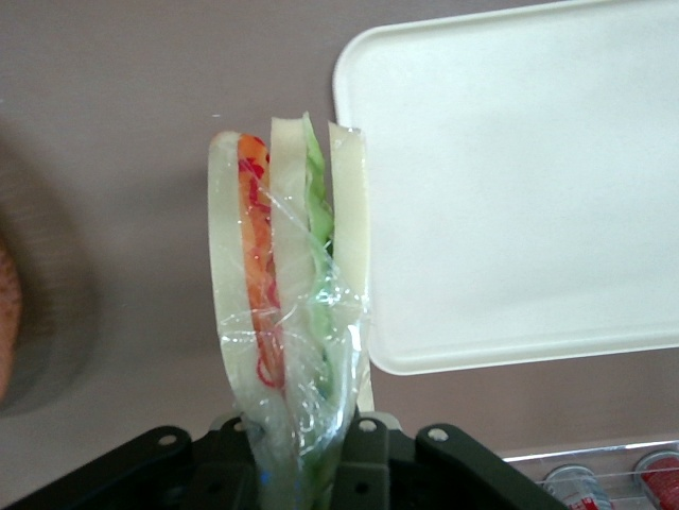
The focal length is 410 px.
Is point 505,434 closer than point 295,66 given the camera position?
No

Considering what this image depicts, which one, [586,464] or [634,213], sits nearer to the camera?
[634,213]

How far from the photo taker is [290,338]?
0.332 ft

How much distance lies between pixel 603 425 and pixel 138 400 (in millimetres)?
439

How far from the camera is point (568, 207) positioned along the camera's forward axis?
31.1 cm

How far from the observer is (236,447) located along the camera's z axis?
10.8 centimetres

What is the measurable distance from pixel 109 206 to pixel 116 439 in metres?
0.24

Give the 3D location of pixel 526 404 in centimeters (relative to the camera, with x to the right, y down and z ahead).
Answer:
(17.2, 13.3, 38.1)

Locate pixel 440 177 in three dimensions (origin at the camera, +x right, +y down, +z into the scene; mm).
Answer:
(72, -61, 302)

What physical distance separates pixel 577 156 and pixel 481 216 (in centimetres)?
7.9

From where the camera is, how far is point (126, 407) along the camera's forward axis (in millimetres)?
383

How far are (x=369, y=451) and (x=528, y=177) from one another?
262 millimetres

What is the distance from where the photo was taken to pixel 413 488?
0.348 feet

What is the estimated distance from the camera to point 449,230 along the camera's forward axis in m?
0.32

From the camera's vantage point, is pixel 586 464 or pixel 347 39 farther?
pixel 586 464

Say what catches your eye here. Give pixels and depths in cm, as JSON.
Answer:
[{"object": "sandwich", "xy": [290, 307], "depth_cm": 10.3}]

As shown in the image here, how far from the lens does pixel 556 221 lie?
31.5 cm

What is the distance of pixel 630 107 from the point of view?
0.28 m
